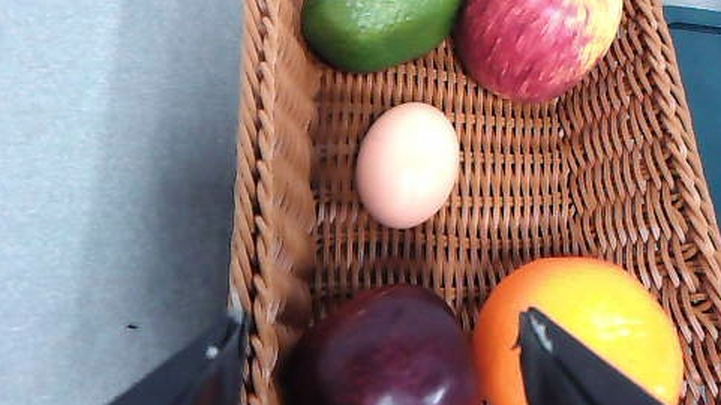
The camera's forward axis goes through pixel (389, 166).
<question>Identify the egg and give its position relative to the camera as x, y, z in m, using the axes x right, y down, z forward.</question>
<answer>(0.008, -0.003, 0.284)</answer>
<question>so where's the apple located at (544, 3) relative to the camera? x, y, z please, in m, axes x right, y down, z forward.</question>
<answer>(0.067, -0.070, 0.293)</answer>
